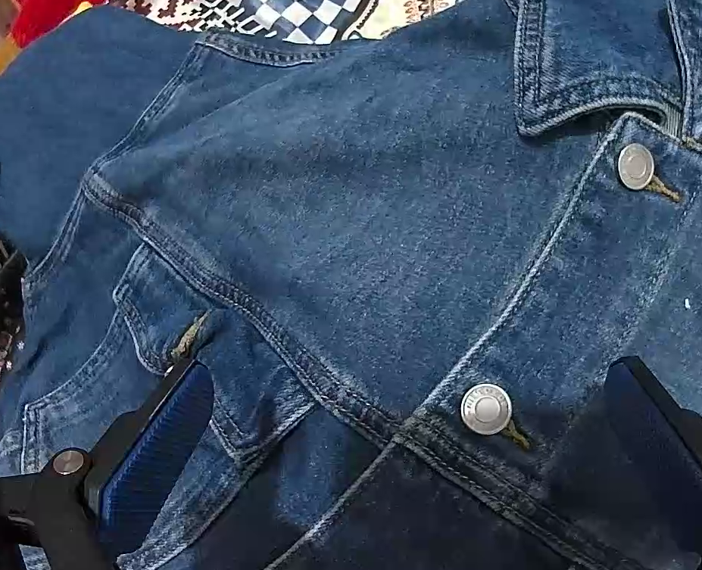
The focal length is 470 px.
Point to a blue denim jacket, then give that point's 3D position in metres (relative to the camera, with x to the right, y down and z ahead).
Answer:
[404, 244], at (0.018, -0.014, 0.160)

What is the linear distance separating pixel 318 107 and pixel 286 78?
1.31 inches

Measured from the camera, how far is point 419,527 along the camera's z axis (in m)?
0.125

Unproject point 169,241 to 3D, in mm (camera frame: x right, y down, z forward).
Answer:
(-85, -18, 204)

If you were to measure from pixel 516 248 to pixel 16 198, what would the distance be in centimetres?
28.3

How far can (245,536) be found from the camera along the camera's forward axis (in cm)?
13.7

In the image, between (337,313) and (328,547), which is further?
(337,313)

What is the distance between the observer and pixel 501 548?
0.387 ft

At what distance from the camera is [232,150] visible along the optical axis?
0.206 metres

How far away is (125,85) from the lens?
24.2 centimetres

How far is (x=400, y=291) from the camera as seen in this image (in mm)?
155

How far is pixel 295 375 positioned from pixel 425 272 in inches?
2.21

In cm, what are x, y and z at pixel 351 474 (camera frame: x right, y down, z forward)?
(-0.1, 5.9, 13.6)

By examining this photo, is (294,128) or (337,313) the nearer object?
(337,313)

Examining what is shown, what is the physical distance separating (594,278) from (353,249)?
0.275ft

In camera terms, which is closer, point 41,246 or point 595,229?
point 595,229

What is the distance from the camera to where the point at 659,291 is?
0.128 m

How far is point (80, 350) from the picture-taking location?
21.6 centimetres
